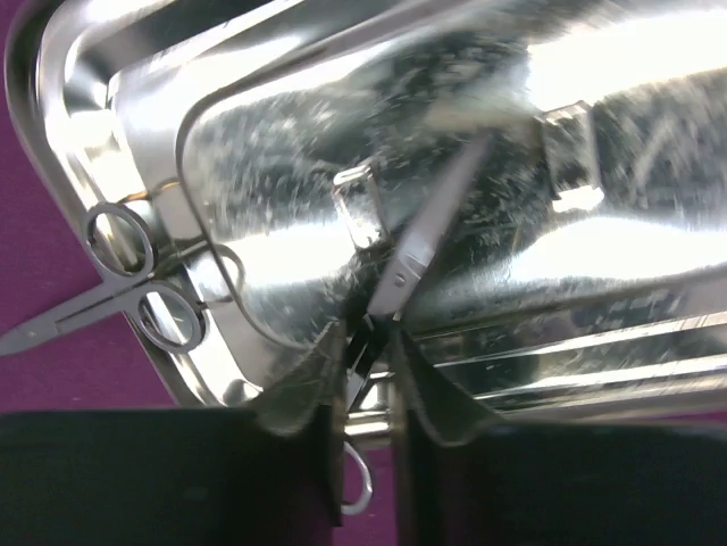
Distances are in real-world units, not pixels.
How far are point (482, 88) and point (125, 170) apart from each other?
0.107 metres

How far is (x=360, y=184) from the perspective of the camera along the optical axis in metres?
0.122

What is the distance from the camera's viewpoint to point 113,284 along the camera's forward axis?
0.490 feet

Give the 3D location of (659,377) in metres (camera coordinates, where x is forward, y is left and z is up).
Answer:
(0.132, -0.086, -0.029)

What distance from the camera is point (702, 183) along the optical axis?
0.110m

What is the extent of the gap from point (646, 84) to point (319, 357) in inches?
3.96

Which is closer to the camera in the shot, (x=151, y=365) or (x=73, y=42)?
(x=73, y=42)

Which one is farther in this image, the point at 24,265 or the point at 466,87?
the point at 24,265

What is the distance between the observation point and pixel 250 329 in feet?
0.490

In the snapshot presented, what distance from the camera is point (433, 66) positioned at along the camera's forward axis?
0.108 meters

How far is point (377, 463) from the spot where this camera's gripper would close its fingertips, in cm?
5.7

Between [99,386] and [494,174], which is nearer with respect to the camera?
[494,174]

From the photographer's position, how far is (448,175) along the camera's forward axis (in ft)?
0.384

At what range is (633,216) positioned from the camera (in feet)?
0.372

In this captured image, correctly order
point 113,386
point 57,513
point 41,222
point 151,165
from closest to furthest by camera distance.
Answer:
1. point 57,513
2. point 151,165
3. point 41,222
4. point 113,386

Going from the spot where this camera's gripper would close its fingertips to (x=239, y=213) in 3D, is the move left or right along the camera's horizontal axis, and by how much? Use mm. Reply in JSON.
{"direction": "left", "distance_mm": 38}

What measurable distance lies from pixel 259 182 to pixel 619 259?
10.1cm

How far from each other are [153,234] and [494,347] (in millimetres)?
112

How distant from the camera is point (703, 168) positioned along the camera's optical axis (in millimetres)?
109

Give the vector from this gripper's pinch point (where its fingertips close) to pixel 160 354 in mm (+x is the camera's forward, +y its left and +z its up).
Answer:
(14, 76, -9)

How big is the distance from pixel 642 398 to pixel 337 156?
4.62 inches

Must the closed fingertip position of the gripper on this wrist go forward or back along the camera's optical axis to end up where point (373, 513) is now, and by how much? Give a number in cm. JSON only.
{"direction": "forward", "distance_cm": 3.6}

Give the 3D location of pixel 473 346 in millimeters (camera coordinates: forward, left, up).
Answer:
(137, -31, -20)

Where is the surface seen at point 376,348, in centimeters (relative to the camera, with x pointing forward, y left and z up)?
(14.3, -0.1, -2.2)

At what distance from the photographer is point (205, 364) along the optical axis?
0.160 meters

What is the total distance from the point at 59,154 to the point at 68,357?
0.286 ft

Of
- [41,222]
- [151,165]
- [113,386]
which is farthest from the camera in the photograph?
[113,386]
